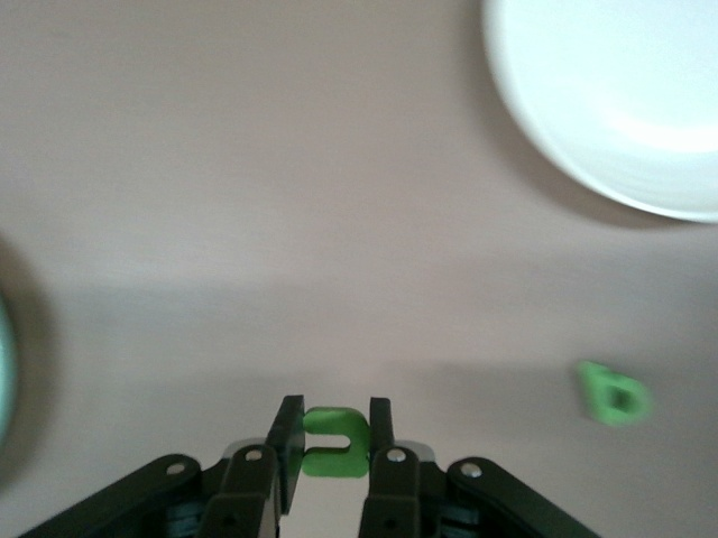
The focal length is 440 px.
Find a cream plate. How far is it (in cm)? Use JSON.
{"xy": [628, 112], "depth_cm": 22.5}
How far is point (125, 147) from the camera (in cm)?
25.5
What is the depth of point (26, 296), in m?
0.26
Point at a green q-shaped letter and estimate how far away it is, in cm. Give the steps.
Location: (615, 391)
Opposite edges: (598, 420), (620, 372)
Apparent size = √((620 - 598)² + (420 - 372)²) = 53 px
True size ≈ 2.7 cm
Distance from the camera = focal length · true size / apparent size = 440 · 2.7 / 53 = 22.4 cm
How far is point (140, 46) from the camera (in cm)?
25.5
